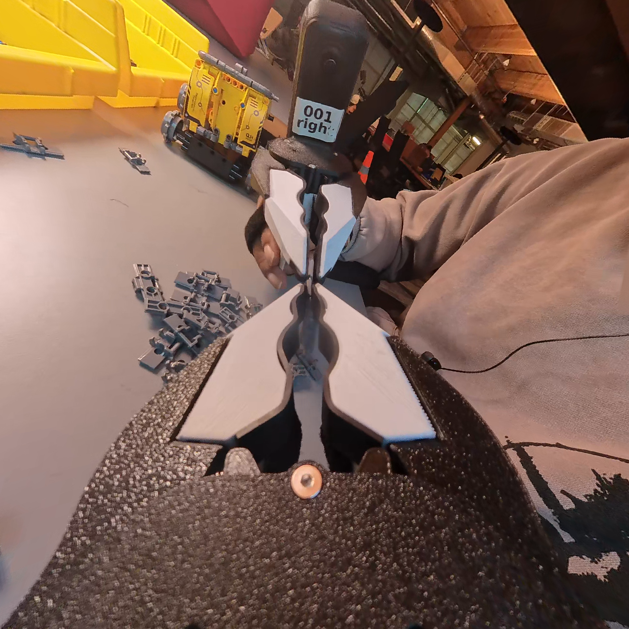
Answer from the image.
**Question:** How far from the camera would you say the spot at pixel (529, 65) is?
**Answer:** 4291 millimetres.

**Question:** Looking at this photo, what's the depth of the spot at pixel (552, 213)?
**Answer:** 252 millimetres.

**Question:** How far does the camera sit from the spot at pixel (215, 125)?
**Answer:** 342 millimetres.

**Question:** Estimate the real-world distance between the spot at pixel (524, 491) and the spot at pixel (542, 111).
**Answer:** 7054 millimetres.

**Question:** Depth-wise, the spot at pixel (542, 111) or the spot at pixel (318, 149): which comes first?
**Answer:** The spot at pixel (318, 149).

